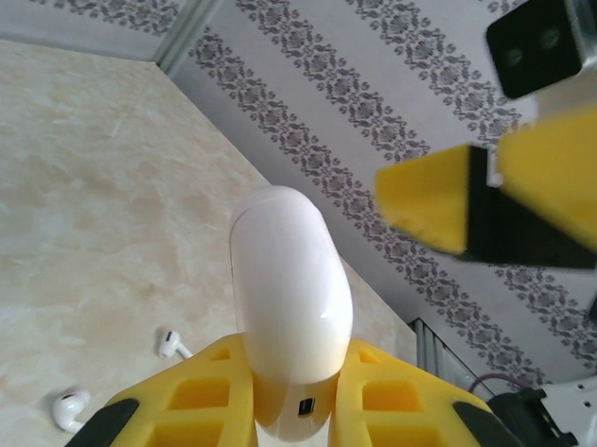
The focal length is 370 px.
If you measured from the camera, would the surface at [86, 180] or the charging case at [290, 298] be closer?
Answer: The charging case at [290, 298]
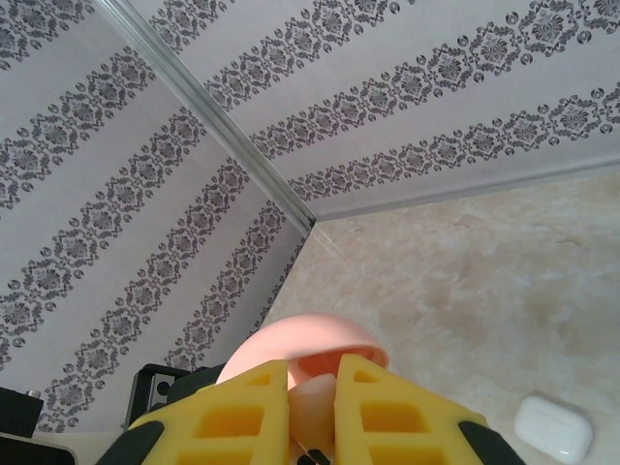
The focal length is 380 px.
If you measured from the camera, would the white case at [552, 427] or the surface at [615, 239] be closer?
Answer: The white case at [552, 427]
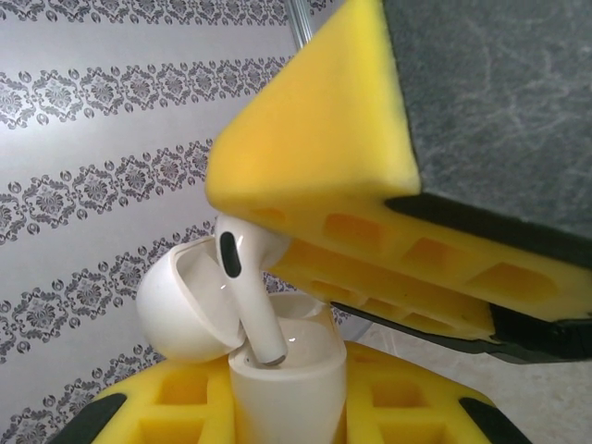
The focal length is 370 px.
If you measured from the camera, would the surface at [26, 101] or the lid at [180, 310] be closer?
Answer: The lid at [180, 310]
